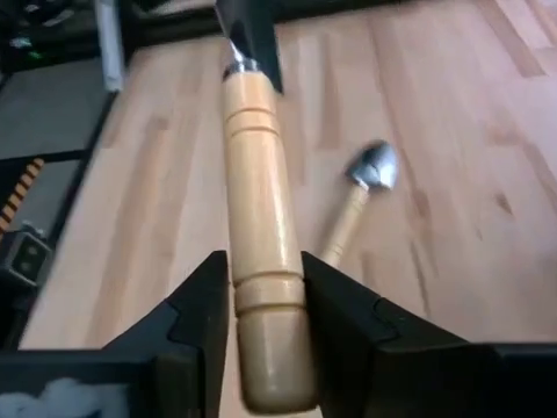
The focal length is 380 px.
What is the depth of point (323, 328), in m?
0.085
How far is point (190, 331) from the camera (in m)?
0.063
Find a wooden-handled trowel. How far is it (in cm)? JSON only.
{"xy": [276, 372], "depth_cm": 8.1}
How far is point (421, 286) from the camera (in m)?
0.305
